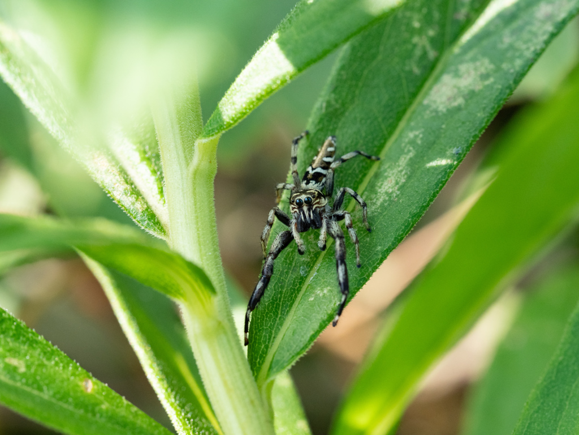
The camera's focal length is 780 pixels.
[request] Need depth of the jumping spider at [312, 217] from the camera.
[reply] 6.3 centimeters
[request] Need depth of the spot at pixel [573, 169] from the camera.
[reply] 4.2 centimeters
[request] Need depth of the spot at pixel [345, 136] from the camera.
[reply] 5.6 centimeters
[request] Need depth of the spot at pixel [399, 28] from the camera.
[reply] 5.7 centimeters
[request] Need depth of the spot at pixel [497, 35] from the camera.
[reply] 5.5 centimeters
